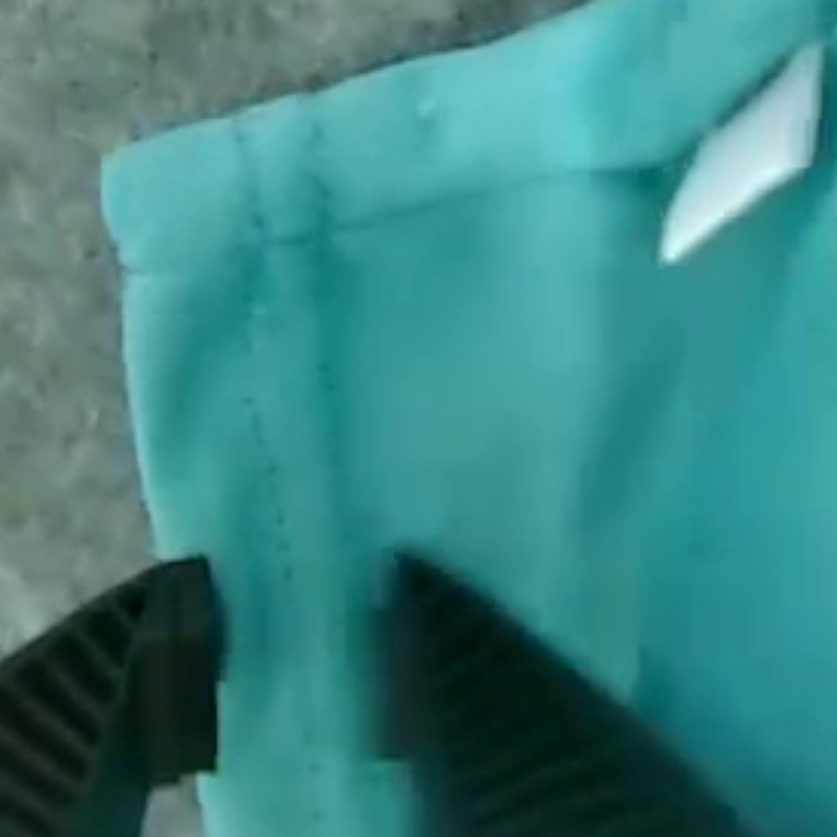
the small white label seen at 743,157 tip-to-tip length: 1.8 centimetres
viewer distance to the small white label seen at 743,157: 11.5 centimetres
